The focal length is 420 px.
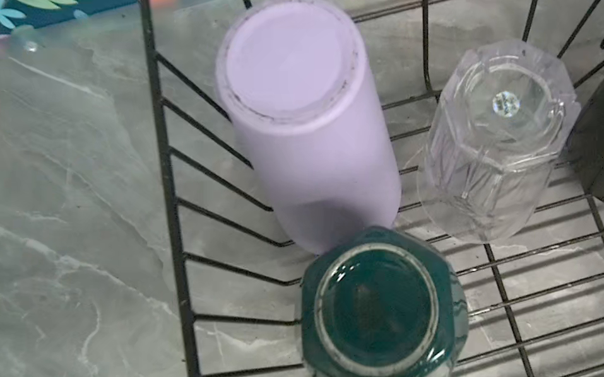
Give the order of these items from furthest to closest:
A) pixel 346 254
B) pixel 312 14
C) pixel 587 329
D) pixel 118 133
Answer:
pixel 118 133 → pixel 587 329 → pixel 312 14 → pixel 346 254

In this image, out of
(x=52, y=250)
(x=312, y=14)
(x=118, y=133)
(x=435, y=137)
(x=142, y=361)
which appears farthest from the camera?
(x=118, y=133)

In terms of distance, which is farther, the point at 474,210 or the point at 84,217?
the point at 84,217

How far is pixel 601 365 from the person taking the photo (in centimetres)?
21.4

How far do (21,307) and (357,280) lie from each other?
287mm

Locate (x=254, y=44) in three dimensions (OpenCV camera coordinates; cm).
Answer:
(-1.6, -5.2, 18.5)

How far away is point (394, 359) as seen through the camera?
0.143 m

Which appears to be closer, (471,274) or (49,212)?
(471,274)

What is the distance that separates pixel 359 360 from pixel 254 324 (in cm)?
16.6

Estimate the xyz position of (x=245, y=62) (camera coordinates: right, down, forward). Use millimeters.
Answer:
(-19, -45, 183)

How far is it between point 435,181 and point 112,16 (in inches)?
13.19

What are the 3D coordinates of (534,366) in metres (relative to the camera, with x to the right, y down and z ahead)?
(0.153, 0.110, 0.244)

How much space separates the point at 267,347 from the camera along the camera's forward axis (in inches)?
11.47

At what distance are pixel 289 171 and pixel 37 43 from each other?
1.142 ft

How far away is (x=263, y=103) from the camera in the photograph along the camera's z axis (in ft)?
0.574

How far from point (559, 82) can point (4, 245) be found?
38.9 centimetres

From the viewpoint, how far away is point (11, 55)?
431 millimetres

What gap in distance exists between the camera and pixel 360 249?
6.33 inches

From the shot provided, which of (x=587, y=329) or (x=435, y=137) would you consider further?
(x=587, y=329)

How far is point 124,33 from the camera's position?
0.418 meters

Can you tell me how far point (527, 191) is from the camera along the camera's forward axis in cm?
20.8

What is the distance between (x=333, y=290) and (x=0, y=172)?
1.090ft

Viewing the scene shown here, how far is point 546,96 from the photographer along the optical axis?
0.642ft
